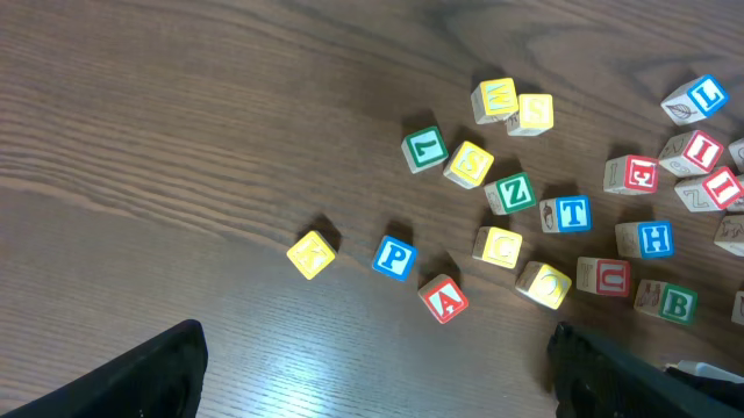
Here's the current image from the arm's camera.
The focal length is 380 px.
If a perception system reported the yellow block at [310, 254]'s side relative to the gripper in the camera view without error, which side would it report, right or left?
left
Were the yellow block at [310, 254] moved across to the gripper's other side, would it appear right of the gripper in the image?
yes
